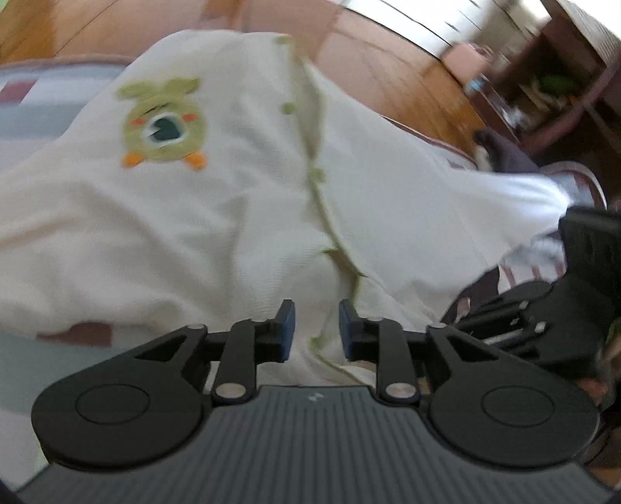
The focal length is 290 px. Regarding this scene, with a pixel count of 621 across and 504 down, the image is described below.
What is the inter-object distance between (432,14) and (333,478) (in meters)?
1.712

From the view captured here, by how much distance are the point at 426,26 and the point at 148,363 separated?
1.717 m

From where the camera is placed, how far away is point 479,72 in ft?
3.697

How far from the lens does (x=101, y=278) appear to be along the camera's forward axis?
0.624 ft

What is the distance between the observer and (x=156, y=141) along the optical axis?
25.7 cm

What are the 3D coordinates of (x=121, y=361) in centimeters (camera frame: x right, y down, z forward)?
(-5.4, 3.1, 6.2)

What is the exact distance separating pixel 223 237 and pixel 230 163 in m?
0.088

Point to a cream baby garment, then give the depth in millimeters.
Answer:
(233, 201), 277 millimeters

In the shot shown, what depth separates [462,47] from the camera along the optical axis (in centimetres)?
117.4

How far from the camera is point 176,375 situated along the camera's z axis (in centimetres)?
6.4

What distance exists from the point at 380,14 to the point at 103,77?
4.440 feet

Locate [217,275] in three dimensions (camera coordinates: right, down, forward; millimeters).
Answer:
(-86, 21, 239)

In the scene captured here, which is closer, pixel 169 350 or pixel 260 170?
pixel 169 350

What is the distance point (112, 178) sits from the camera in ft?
0.737

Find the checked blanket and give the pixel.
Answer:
(43, 112)

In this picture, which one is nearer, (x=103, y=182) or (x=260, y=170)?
(x=103, y=182)

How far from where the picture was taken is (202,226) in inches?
9.91

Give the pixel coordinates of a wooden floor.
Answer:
(388, 73)

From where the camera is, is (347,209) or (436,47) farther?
(436,47)

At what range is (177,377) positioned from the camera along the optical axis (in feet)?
0.209
